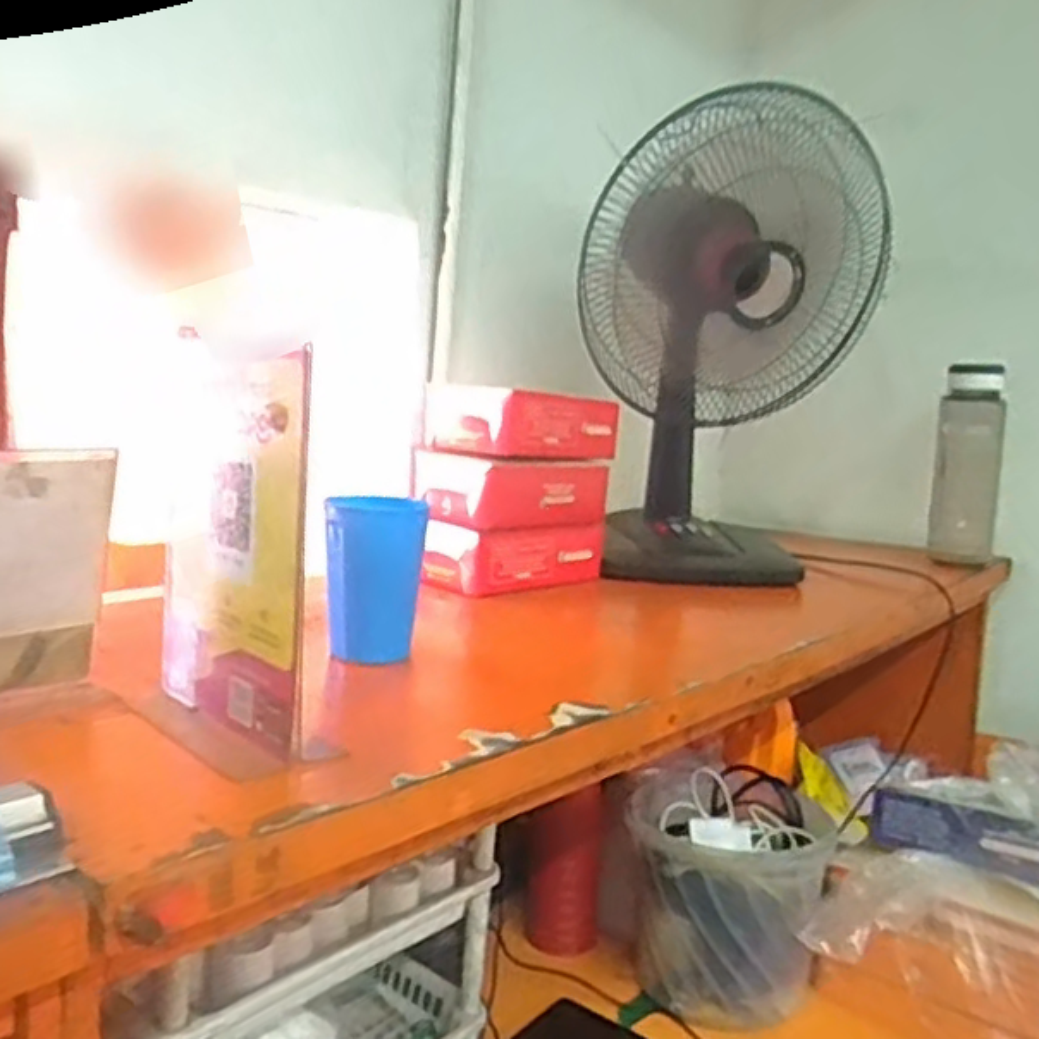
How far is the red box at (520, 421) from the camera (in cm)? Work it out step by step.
Opposite edges: (423, 417), (618, 431)
Physical size ≈ 19.1 cm
Size in the image = √((618 - 423)² + (431 - 417)²) = 196 px
Focal length ≈ 1000 px
Distance = focal length × physical size / size in the image = 1000 × 19.1 / 196 = 97.4 cm
